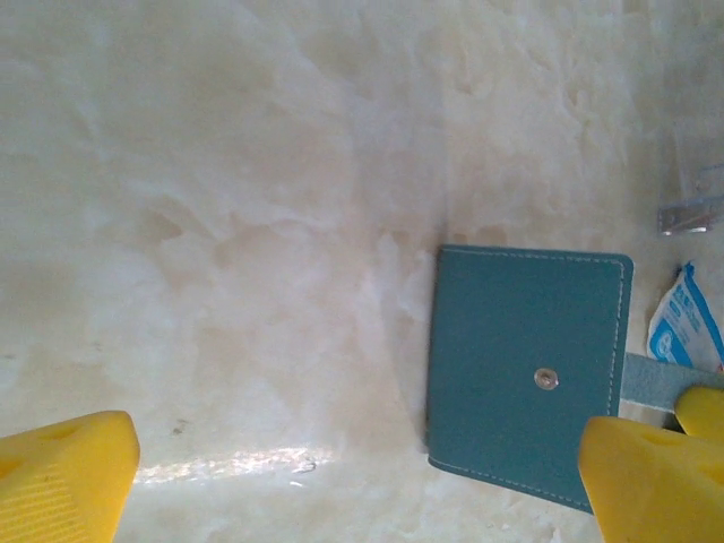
Work out whether point column 232, row 192 or point column 88, row 91 is the more distant one.

Point column 232, row 192.

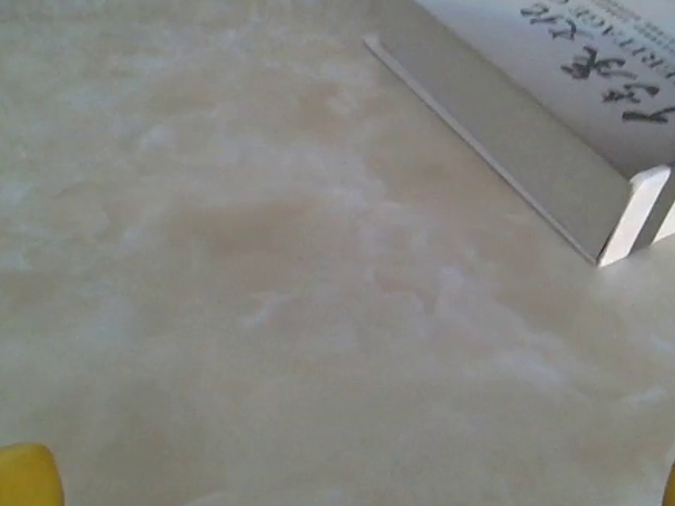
Work out whether point column 265, row 390 or point column 243, row 127 is the more distant one.

Point column 243, row 127.

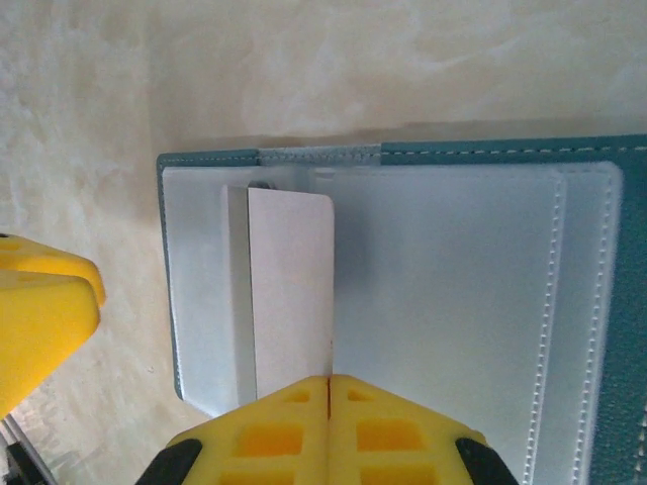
Work out whether point column 115, row 464 or point column 399, row 298 is the more distant one.

Point column 115, row 464.

